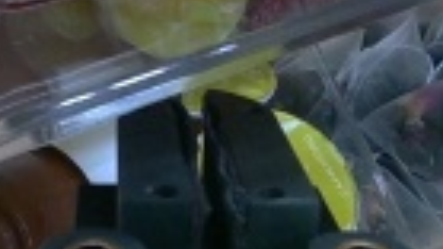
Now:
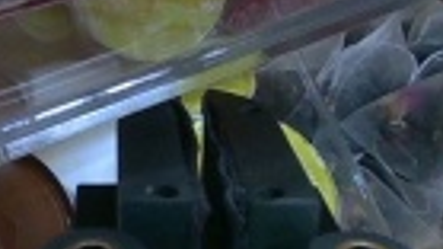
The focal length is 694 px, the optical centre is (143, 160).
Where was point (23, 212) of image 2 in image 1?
[51, 205]
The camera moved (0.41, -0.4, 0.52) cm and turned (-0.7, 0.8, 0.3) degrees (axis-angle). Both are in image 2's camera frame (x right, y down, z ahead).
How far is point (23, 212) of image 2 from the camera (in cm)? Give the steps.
Same point in image 1: (51, 205)
Lens distortion: small
Without the rotation = (51, 205) rotated by (0.7, -0.8, -0.3) degrees = (41, 197)
Parallax in x = 41 - 23 = 18 px
Pixels from centre = 41 - 143 = -102 px
Depth = (focal length × move right - pixels from centre × move ahead) / parallax = (694 × 0.41 - (-102) × 0.52) / 18 = (284.54 - (-53.04)) / 18 = 337.58 / 18 = 18.8 cm
